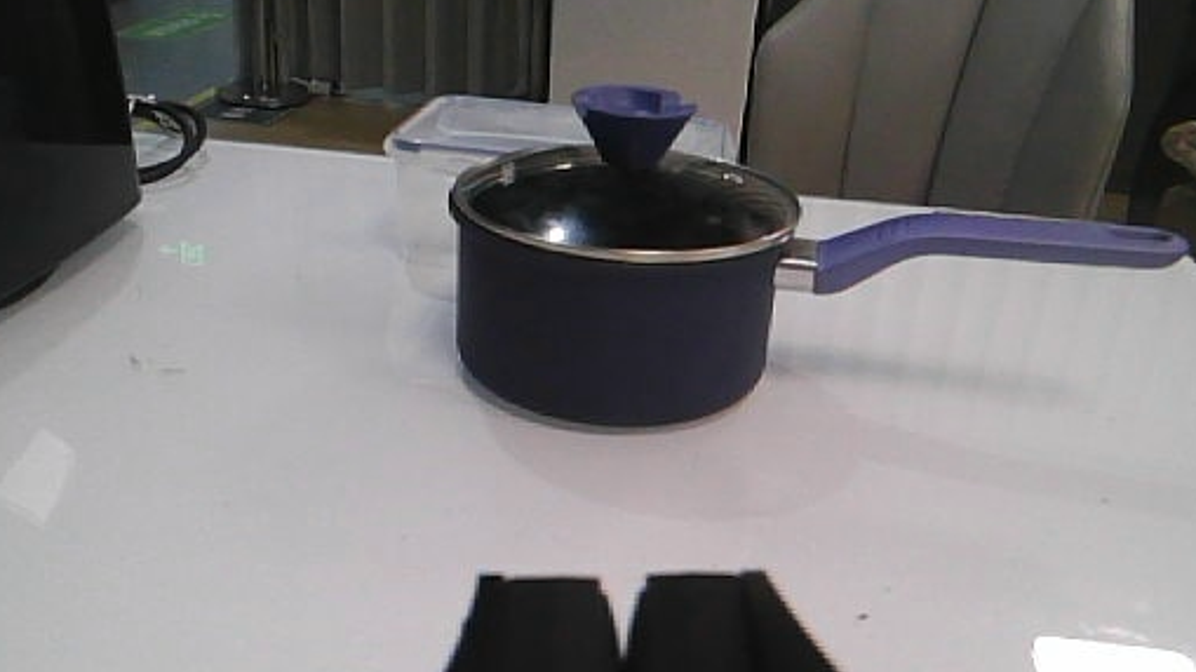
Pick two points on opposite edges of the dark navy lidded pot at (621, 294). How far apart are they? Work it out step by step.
Actual size ≈ 33.3 cm
Opposite edges: (459, 256), (1183, 256)
Size in pixels = 1183 − 459 = 724 px
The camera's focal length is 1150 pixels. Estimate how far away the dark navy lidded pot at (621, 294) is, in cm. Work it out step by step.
Distance from the camera = focal length × actual size / size in pixels = 1150 × 33.3 / 724 = 52.9 cm
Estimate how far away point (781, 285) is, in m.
0.572
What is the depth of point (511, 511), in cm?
47.7
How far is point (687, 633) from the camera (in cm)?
10.5
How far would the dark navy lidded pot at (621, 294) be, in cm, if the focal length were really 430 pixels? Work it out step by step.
Distance from the camera = focal length × actual size / size in pixels = 430 × 33.3 / 724 = 19.8 cm
